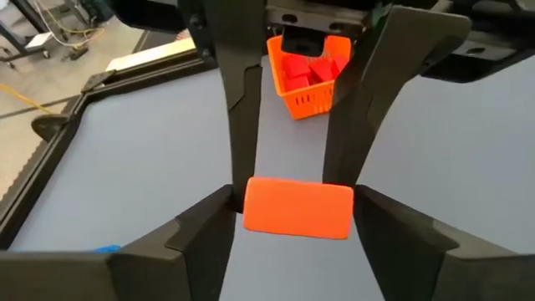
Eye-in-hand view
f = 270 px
tool tip to the red block at <294, 62>	349 millimetres
